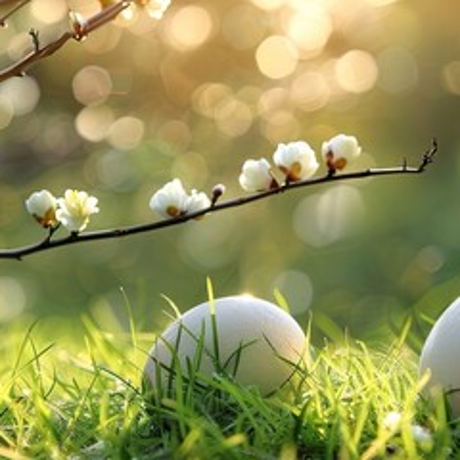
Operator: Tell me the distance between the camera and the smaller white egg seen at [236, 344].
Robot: 662 millimeters.
